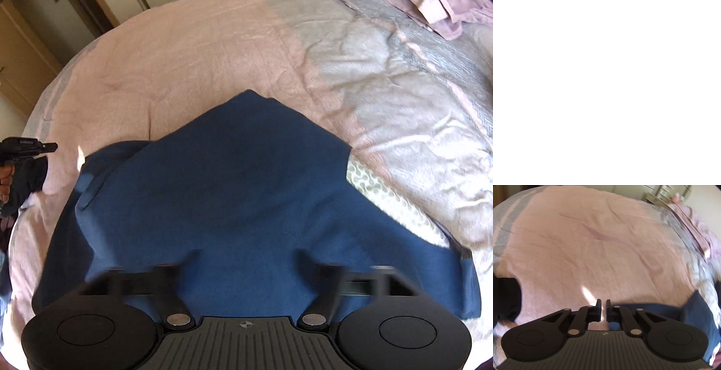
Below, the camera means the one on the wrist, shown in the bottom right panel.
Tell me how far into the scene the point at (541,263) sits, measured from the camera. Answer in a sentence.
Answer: The point at (541,263) sits 9.3 in from the camera.
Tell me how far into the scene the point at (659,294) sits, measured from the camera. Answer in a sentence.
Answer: The point at (659,294) sits 11.7 in from the camera.
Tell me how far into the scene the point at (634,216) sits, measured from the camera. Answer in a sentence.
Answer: The point at (634,216) sits 21.7 in from the camera.
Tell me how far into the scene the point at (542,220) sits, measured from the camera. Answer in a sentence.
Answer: The point at (542,220) sits 12.3 in from the camera.
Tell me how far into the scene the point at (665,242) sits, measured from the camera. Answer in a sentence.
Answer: The point at (665,242) sits 19.6 in from the camera.
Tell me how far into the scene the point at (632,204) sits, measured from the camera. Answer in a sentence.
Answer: The point at (632,204) sits 26.3 in from the camera.
